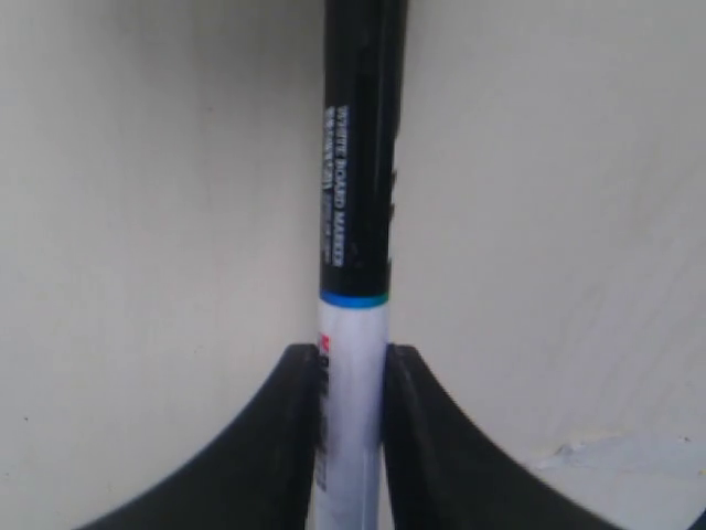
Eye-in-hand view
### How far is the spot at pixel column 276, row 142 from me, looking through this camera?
It's 12.8 cm away.

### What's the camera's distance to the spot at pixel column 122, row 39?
About 11.6 cm from the camera.

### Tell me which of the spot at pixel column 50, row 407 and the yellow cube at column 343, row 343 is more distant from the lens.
There isn't a yellow cube in this view.

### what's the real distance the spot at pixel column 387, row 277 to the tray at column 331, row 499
I don't see the tray anywhere in the frame.

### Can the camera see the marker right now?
yes

